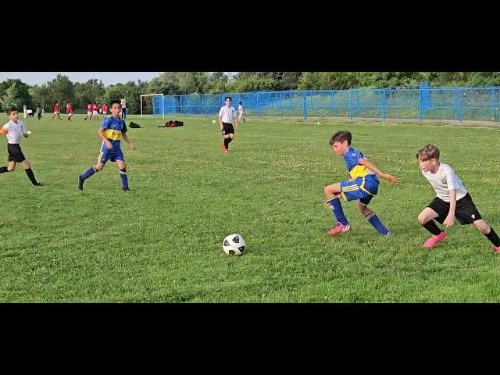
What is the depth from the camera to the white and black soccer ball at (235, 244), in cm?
577.3
